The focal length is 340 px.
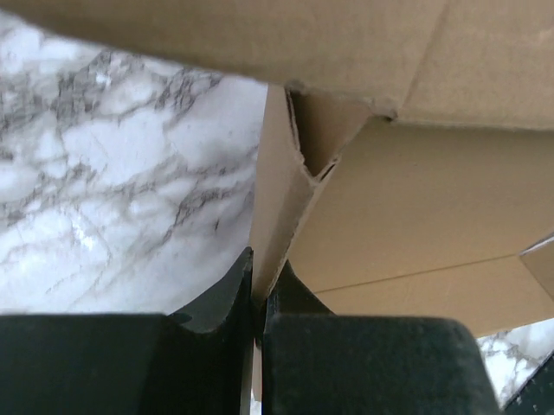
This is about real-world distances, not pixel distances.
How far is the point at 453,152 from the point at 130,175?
0.589ft

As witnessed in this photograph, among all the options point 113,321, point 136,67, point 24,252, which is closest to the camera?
point 113,321

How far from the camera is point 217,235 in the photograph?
227 millimetres

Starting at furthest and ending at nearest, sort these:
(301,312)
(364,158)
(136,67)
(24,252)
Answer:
(136,67)
(24,252)
(364,158)
(301,312)

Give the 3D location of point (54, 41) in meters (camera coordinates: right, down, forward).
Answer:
(-0.131, -0.099, 0.195)

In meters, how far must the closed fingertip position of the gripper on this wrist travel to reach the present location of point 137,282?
0.103

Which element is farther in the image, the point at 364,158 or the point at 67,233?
the point at 67,233

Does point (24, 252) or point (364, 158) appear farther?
point (24, 252)

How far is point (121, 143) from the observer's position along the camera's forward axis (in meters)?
0.207

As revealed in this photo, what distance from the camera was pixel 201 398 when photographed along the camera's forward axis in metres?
0.049

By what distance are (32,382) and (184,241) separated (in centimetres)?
19.4

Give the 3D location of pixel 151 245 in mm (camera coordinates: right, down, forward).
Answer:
(-81, 21, 212)

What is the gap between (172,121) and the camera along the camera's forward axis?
0.218 meters

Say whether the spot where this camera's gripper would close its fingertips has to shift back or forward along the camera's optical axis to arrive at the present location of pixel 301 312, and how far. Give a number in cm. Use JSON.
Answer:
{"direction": "back", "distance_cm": 7.1}

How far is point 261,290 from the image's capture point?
0.095m

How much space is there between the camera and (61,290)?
0.635 feet

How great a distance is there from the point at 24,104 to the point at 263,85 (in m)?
0.145

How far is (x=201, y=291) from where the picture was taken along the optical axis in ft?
0.729

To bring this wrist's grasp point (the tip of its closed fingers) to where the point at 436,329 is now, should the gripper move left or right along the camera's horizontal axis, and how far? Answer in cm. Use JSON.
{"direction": "right", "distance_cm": 2.2}

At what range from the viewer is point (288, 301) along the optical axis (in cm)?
8.5

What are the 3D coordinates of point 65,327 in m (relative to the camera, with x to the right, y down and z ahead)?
(-0.021, 0.011, 0.032)

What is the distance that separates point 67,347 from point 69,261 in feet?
0.638

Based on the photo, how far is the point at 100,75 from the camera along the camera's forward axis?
8.01 inches

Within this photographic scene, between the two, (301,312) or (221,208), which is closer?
(301,312)

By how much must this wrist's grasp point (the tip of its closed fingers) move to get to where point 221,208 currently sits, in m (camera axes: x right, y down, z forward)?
(-0.032, -0.021, 0.079)

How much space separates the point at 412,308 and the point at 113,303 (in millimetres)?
196

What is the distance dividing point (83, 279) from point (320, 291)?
14.7 centimetres
